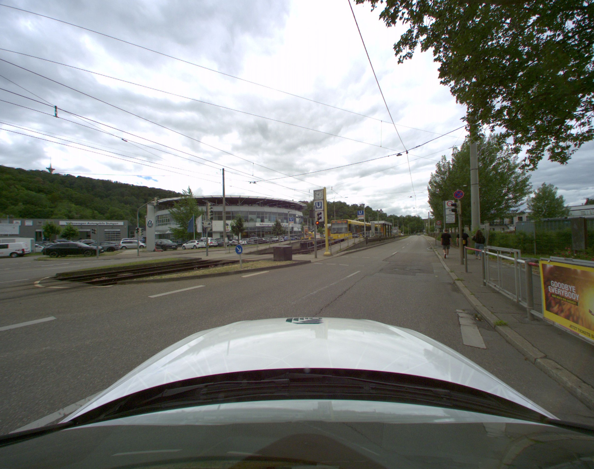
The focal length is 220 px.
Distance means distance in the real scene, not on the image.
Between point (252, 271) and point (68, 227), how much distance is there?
224 ft

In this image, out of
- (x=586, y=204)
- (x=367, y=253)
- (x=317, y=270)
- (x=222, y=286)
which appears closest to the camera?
(x=222, y=286)

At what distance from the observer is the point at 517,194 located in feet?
77.8

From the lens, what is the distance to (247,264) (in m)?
9.97

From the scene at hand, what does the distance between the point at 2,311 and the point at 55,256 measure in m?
26.0

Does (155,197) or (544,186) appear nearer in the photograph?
(155,197)

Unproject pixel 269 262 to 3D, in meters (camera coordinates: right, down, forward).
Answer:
(-1.60, 1.45, 11.17)

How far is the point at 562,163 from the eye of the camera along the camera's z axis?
1179 centimetres

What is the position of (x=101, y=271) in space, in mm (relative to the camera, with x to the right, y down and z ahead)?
(-9656, 1857, 10758)

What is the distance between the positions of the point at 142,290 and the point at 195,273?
7.10 feet

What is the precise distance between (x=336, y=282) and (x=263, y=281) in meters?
2.29

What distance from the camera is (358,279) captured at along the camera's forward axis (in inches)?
288

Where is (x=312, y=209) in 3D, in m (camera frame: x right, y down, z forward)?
(0.73, -1.50, 14.58)

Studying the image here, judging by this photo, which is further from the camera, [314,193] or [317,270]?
[314,193]

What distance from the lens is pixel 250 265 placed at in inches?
384

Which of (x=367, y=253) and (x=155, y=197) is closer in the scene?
(x=367, y=253)

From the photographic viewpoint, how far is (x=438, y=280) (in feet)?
23.6

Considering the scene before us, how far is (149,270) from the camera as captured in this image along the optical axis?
37.0ft

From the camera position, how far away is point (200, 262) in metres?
13.8

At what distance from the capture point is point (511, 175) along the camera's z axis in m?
23.0

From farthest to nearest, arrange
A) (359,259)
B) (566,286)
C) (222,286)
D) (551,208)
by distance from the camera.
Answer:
(551,208), (359,259), (222,286), (566,286)

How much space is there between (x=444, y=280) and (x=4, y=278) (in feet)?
57.1

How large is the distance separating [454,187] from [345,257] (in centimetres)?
1737
